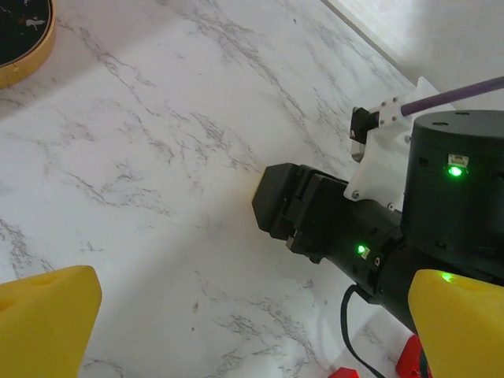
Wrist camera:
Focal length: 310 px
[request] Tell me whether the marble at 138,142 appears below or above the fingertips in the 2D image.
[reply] above
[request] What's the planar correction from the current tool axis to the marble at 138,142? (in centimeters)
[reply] 10.2 cm left; 2.5 cm down
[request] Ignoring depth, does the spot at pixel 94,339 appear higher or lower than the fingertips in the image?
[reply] lower
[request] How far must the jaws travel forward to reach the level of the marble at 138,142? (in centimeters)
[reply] ~18.2 cm
